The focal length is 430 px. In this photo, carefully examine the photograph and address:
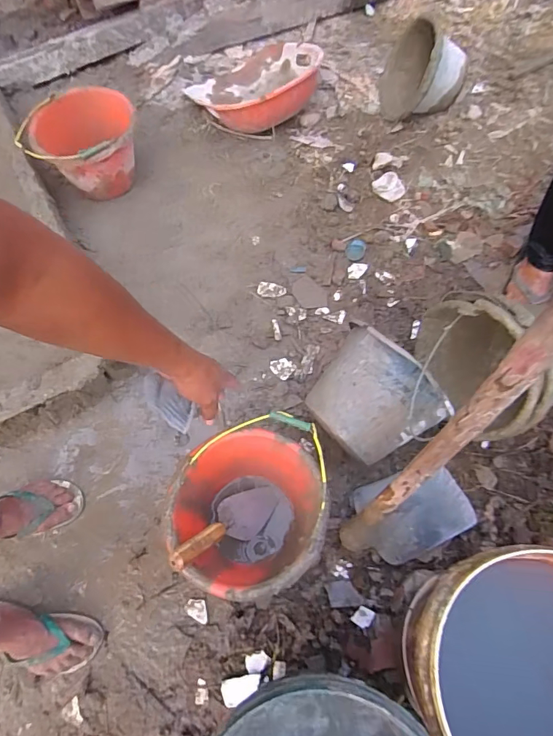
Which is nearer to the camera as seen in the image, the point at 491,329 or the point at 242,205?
the point at 491,329

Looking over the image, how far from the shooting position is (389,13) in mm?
1758

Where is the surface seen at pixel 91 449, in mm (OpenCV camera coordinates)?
(-432, 192, 992)

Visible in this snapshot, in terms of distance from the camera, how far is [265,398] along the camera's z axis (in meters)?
1.048

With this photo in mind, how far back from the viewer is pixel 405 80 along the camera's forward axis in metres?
1.561

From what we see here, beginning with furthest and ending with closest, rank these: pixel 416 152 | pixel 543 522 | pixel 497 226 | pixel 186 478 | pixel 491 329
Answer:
pixel 416 152
pixel 497 226
pixel 491 329
pixel 543 522
pixel 186 478

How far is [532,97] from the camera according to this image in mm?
1535

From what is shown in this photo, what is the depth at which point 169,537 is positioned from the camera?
2.332 ft

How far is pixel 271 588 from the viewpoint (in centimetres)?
68.2

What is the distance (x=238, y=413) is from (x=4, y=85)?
1.444m

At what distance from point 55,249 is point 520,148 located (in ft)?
5.095

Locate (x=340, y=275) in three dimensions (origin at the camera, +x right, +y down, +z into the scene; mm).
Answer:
(174, -250, 1217)

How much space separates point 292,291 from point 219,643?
0.848 meters

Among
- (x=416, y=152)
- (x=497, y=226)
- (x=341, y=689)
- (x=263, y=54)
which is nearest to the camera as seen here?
(x=341, y=689)

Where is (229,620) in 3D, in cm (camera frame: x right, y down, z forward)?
(-9.3, 49.7, 82.2)

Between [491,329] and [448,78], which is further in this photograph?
[448,78]

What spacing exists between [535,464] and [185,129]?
54.93 inches

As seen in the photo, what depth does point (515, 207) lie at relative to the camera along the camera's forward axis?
131.5 centimetres

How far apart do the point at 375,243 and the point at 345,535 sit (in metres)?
0.807

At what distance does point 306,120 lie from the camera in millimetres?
1485

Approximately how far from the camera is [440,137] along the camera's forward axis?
1.455 meters

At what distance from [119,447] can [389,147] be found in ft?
4.013

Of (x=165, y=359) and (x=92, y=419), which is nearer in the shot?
(x=165, y=359)
